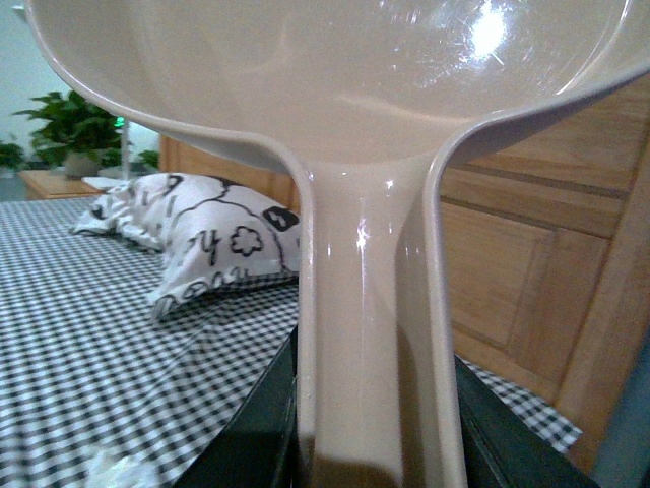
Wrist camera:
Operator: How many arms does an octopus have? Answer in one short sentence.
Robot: An octopus has eight arms.
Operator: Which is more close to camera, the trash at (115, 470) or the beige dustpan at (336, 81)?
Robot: Between the trash at (115, 470) and the beige dustpan at (336, 81), the lens is nearest to the beige dustpan.
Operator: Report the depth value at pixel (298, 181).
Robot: From the lens, pixel (298, 181) is about 8.7 centimeters away.
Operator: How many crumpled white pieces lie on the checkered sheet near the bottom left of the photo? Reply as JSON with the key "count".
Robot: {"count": 1}
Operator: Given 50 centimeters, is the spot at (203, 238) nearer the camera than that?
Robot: Nope
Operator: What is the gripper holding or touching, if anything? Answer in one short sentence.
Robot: The gripper is holding a glossy beige object with a narrow handle that flares out wide.
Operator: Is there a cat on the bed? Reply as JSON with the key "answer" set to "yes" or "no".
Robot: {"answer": "no"}
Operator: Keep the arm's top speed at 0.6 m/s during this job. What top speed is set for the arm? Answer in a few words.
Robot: 0.6 m/s
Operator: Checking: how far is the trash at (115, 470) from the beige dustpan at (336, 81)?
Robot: The trash at (115, 470) and the beige dustpan at (336, 81) are 43.2 centimeters apart.
